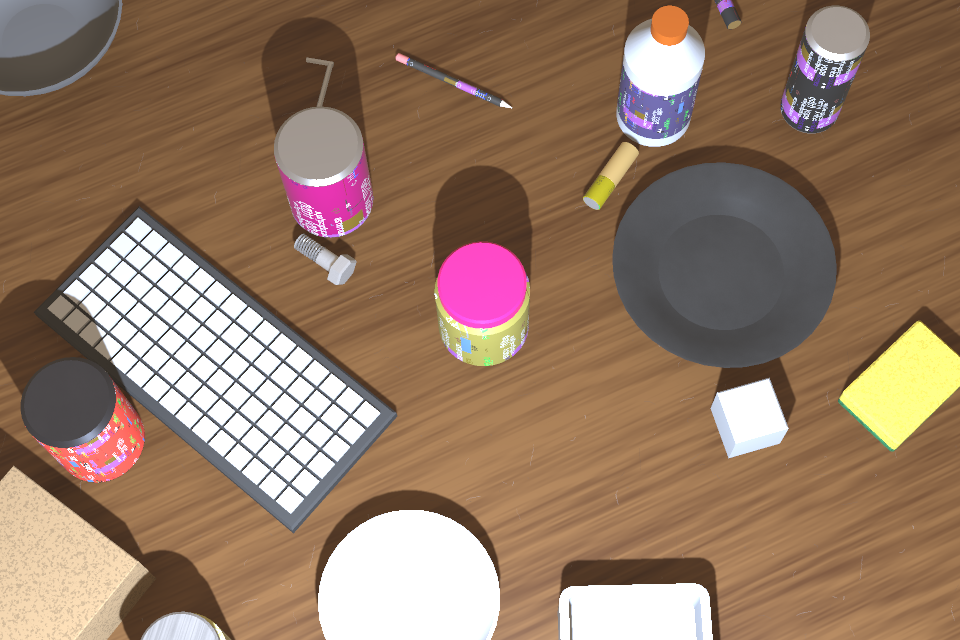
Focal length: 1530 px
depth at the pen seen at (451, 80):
1.39 m
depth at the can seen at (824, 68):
1.27 m
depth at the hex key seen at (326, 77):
1.40 m
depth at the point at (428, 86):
1.40 m
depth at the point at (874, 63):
1.40 m
